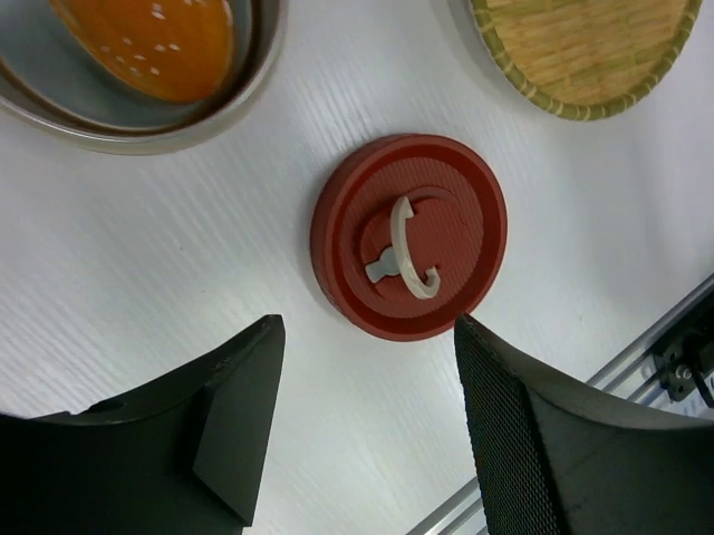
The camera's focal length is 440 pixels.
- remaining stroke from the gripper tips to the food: 66 millimetres
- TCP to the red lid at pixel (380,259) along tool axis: 72 millimetres
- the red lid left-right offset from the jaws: right by 8 millimetres
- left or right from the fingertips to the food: left
